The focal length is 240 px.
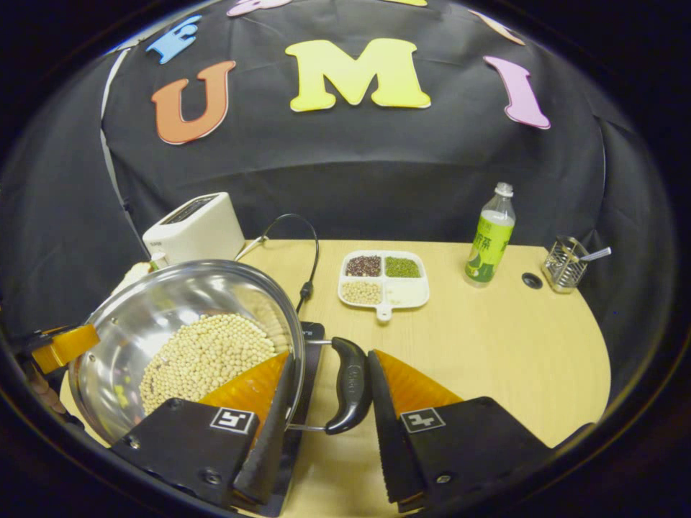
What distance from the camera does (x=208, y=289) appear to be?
0.225m

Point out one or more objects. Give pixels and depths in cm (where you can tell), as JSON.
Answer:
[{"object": "green bottle", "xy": [489, 238], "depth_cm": 34.1}, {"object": "wooden table", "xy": [498, 339], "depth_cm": 29.2}, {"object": "wire holder", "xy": [564, 265]}]

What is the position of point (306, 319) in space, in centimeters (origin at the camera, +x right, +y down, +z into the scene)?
(-6.3, 11.3, 36.1)

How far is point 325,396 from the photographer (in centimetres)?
24.0

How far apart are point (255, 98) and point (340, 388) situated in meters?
0.693

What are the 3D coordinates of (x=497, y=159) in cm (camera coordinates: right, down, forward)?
(42.7, -31.3, 48.1)

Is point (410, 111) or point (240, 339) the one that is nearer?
point (240, 339)

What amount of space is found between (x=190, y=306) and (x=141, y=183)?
0.596 m

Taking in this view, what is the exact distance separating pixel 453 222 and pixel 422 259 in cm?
23.1

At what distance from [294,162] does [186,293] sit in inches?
18.67

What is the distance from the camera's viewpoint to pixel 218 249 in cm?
41.6

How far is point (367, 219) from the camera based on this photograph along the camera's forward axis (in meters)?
0.639

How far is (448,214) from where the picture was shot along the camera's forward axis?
0.603m

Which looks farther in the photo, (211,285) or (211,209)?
(211,209)

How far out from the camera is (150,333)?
0.620ft

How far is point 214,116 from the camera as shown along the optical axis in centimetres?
43.9

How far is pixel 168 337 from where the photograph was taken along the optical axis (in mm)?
199

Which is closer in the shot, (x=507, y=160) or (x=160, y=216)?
(x=507, y=160)
